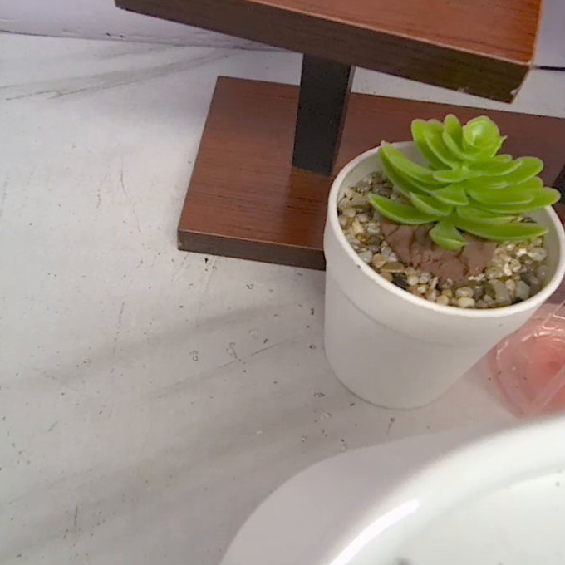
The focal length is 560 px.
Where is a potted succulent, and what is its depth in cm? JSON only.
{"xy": [444, 230], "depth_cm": 21.2}
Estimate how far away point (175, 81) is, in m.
0.429
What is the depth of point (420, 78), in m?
0.197
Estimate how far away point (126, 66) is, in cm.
43.8
